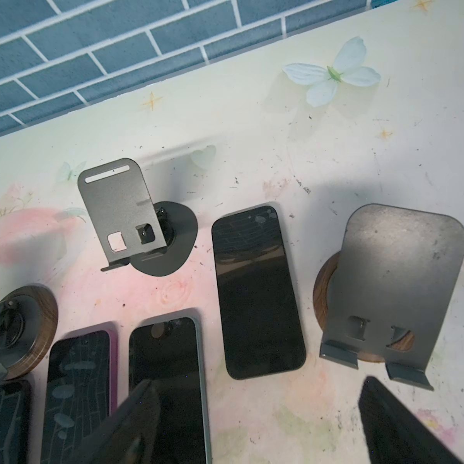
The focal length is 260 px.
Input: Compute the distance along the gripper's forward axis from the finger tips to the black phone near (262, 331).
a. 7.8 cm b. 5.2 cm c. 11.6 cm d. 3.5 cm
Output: c
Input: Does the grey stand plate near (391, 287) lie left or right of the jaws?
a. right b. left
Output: a
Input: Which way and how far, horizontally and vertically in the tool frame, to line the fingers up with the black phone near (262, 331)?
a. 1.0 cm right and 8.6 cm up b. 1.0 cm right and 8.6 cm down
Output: b
